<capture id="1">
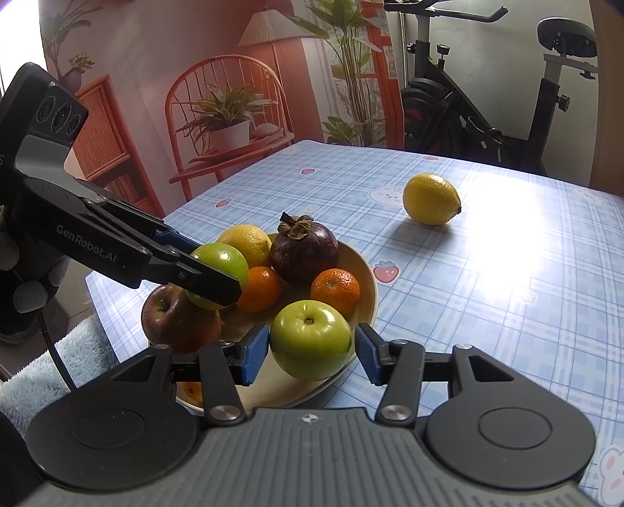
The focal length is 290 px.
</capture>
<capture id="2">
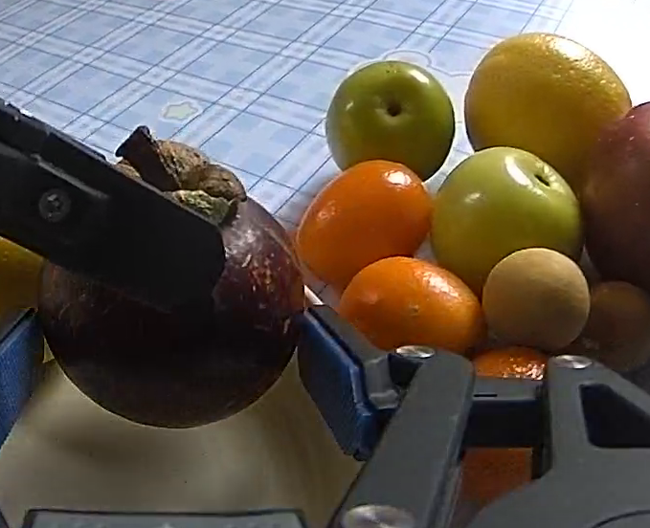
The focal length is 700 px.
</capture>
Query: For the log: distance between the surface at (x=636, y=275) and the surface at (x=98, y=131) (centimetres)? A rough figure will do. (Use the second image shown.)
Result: 23 cm
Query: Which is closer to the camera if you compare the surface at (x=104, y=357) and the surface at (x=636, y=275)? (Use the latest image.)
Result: The surface at (x=104, y=357)
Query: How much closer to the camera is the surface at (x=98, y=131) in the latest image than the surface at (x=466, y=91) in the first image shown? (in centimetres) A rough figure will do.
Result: 82 cm
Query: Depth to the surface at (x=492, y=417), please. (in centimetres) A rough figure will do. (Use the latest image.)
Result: 10 cm
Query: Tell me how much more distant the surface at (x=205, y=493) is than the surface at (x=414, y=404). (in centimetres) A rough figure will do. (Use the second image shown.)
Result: 8 cm
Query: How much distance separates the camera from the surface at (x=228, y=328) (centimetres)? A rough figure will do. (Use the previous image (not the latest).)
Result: 24 cm
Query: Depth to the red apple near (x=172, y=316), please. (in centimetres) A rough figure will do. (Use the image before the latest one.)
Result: 19 cm
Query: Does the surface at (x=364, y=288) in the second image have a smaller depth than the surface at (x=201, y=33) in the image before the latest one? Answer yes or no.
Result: Yes
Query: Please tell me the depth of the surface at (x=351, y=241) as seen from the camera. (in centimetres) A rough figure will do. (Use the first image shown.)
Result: 31 cm
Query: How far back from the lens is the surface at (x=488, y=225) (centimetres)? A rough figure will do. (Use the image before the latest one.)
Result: 28 cm
